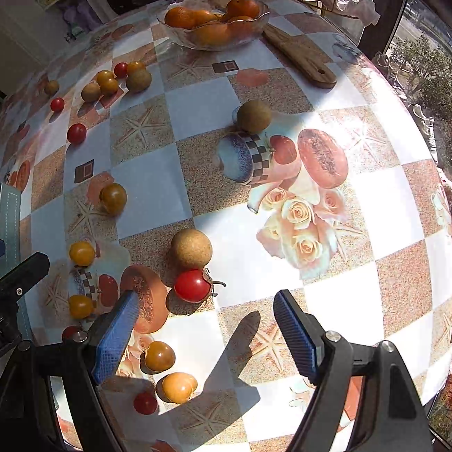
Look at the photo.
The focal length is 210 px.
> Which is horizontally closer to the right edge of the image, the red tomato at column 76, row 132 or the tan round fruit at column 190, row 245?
the tan round fruit
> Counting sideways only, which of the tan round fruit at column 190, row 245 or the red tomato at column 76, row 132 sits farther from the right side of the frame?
the red tomato
